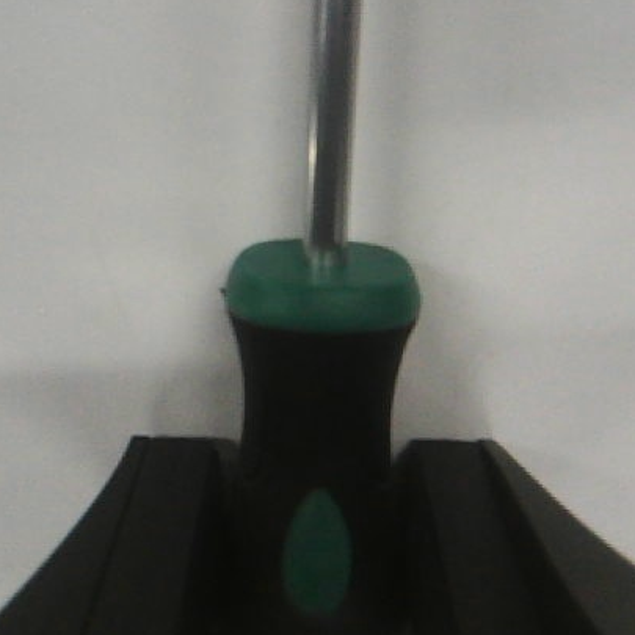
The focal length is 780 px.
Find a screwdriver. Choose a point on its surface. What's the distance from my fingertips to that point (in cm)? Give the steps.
Where the fingertips would meet: pixel (319, 485), depth ≈ 12.0 cm
Screwdriver: pixel (323, 304), depth ≈ 9.1 cm
Forward = object depth − fingertip depth = 9.1 − 12.0 = -2.9 cm
Right of the fingertips ≈ 0.0 cm
Down from the fingertips ≈ -2.8 cm
Distance = √(forward² + right² + down²) = √((-2.9)² + 0.0² + (-2.8)²) = 4.0 cm
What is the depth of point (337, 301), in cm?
9.1
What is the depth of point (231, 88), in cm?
10.8
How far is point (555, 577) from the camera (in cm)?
7.4
